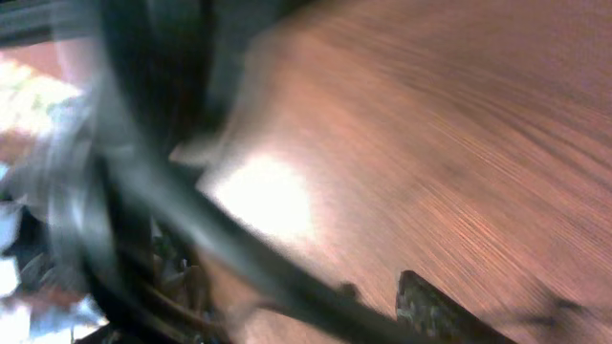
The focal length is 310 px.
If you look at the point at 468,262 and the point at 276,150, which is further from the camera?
the point at 276,150

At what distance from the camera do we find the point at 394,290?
0.24 meters

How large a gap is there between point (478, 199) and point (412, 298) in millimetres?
178

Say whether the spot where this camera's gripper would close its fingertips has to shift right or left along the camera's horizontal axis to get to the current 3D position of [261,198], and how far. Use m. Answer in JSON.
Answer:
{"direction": "left", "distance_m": 0.048}

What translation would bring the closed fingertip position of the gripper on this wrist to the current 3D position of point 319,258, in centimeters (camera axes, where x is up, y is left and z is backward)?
(-4.7, -1.6, -19.6)

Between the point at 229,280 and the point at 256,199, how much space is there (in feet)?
0.31

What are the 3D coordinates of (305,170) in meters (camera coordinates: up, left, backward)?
(0.001, -0.002, -0.332)

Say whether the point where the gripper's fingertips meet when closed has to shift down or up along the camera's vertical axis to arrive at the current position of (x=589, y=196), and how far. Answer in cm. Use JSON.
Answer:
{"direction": "up", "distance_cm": 1.9}

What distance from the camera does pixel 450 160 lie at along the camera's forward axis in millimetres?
249

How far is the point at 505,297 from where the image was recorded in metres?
0.20

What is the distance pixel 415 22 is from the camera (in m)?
0.31

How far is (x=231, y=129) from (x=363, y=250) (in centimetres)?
25.6

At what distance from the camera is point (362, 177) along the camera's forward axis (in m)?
0.29

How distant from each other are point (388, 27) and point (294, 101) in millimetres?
132

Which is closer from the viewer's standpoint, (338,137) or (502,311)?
(502,311)

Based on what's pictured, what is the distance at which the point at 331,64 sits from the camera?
0.36 metres

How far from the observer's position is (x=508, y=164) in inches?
8.82

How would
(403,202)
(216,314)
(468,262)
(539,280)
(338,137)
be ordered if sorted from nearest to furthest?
(539,280) → (468,262) → (403,202) → (338,137) → (216,314)

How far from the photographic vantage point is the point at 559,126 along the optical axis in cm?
21.3

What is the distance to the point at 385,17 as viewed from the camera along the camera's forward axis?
334mm

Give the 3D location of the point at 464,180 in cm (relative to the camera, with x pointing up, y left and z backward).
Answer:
(-0.7, -12.4, -23.8)

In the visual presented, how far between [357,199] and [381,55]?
153 millimetres

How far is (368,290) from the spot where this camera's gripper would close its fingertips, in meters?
0.18

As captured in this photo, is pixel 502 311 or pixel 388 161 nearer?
pixel 502 311

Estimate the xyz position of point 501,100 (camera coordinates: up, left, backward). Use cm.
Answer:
(5.5, -15.5, -24.0)

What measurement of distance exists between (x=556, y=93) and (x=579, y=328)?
0.15 m

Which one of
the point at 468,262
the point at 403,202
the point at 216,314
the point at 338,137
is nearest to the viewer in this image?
the point at 468,262
